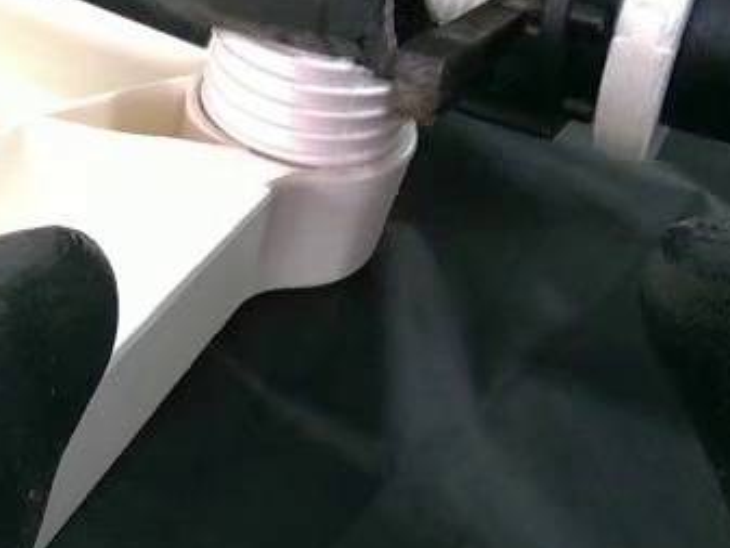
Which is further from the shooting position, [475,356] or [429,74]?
[475,356]

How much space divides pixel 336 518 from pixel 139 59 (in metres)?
0.11

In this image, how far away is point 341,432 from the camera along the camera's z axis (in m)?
0.18

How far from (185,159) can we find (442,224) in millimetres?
90

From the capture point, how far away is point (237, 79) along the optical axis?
173 mm

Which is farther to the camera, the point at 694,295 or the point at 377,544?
the point at 377,544

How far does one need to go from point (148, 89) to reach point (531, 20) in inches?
3.13

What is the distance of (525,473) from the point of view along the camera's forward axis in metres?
0.19

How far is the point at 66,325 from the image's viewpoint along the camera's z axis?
8.1 centimetres

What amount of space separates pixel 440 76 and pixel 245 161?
2.00 inches

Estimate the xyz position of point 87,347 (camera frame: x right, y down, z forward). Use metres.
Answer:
(-0.027, 0.007, 0.087)

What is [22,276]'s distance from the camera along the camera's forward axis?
79 millimetres

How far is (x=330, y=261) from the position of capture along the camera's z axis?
0.20 m

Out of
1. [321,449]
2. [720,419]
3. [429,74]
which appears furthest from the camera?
[321,449]

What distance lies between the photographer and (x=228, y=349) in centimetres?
19.4

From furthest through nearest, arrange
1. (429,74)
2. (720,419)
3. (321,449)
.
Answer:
(321,449), (429,74), (720,419)

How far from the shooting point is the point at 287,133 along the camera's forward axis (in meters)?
0.17

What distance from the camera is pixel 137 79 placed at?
20.0cm

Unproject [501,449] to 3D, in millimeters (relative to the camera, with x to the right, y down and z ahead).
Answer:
(29, 36, 192)

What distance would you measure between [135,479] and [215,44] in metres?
0.09

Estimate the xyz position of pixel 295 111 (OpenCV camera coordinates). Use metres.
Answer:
(-0.014, -0.032, 0.172)

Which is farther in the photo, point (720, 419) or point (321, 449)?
point (321, 449)

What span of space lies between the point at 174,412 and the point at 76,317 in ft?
0.32
